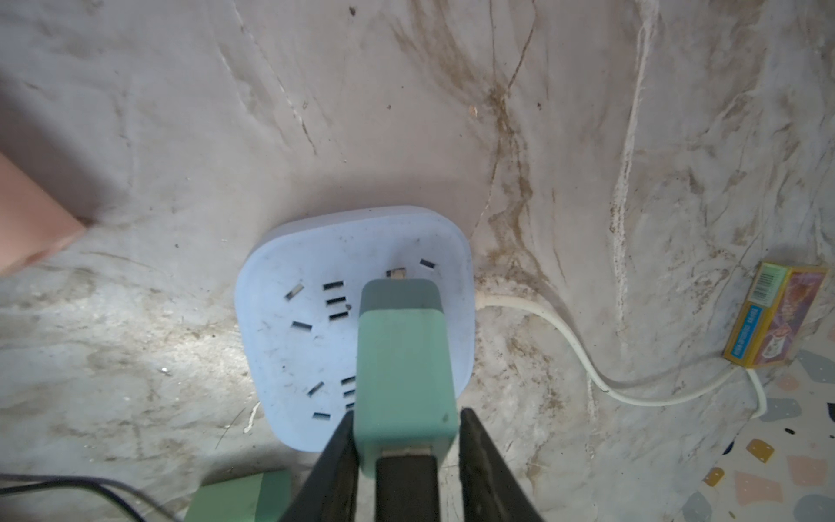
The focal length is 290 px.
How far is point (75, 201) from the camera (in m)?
0.107
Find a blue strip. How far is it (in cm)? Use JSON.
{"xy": [755, 310], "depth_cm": 25.4}
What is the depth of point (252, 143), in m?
0.118
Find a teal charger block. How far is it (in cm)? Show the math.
Position in the image: (404, 405)
Endpoints: (356, 380), (451, 369)
Size in pixels = √((451 − 356)² + (380 − 369)²) = 96 px
Real size ≈ 2.6 cm
Distance = focal length × real size / size in pixels = 290 × 2.6 / 96 = 7.9 cm
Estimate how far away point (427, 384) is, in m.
0.077
